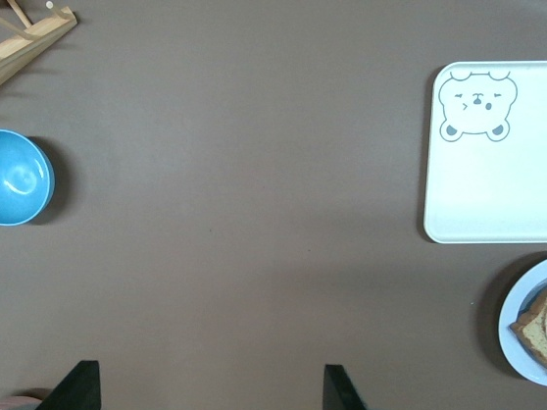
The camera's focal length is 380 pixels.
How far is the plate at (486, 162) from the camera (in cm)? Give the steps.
Actual size ≈ 26.9 cm
Edge pixels: (485, 62), (485, 242)
Apparent size = 242 - 62 = 180 px
Distance = focal length · actual size / apparent size = 380 · 26.9 / 180 = 56.8 cm
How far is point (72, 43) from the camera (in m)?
0.55
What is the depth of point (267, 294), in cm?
61.1
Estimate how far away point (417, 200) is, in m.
0.59
